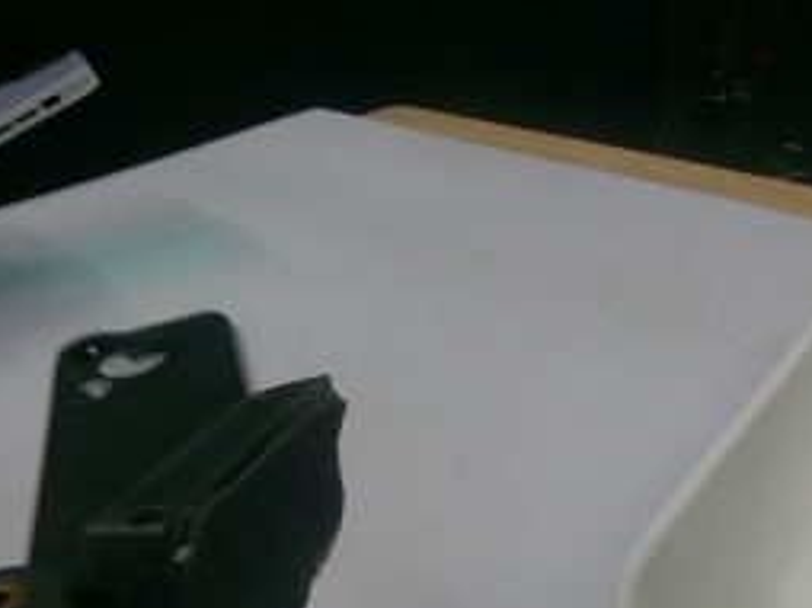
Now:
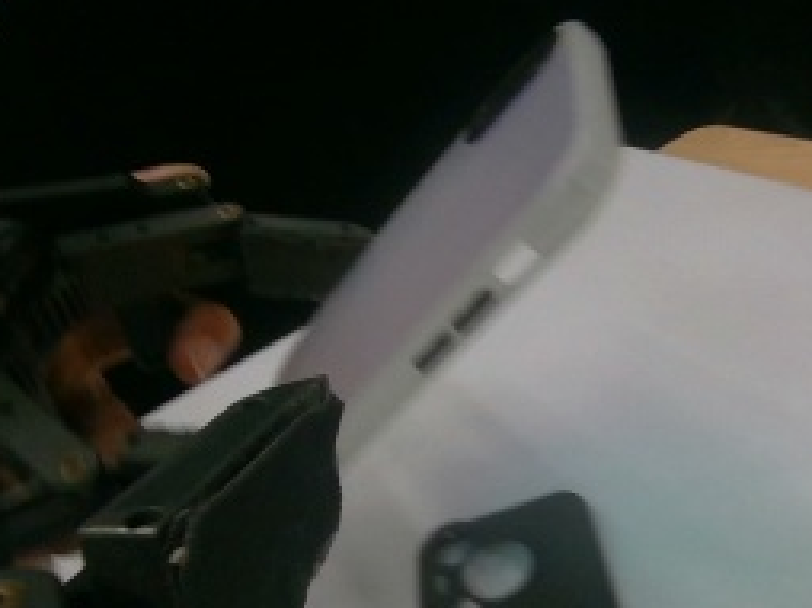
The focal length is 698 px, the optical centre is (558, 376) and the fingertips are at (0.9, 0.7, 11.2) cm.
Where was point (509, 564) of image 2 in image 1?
[144, 358]
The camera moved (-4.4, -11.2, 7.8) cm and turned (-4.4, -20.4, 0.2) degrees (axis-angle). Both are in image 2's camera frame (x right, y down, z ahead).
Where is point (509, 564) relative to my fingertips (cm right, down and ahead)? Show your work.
In image 1: (144, 358)
Lens distortion: small
With the camera's turn undone = (144, 358) rotated by (4.4, 20.4, -0.2) degrees = (430, 310)
Disparity in y = 310 - 564 = -254 px
Pixels from centre = 310 - 376 = -66 px
Depth = (focal length * move down - pixels from centre * move ahead) / disparity = (698 * (-11.2) - (-66) * 7.8) / (-254) = (-7817.6 - (-514.8)) / (-254) = -7302.8 / (-254) = 28.8 cm
Right of the camera = (x - centre x) * depth / focal length = (509 - 558) * 28.8 / 698 = -2.0 cm
Down from the camera = (y - centre y) * depth / focal length = (564 - 376) * 28.8 / 698 = 7.8 cm
Offset = (right, down, depth) - fingertips = (-2.0, 7.8, 28.8) - (0.9, 0.7, 11.2) = (-2.9, 7.1, 17.6) cm
Would closing now pinch that exact spot? no
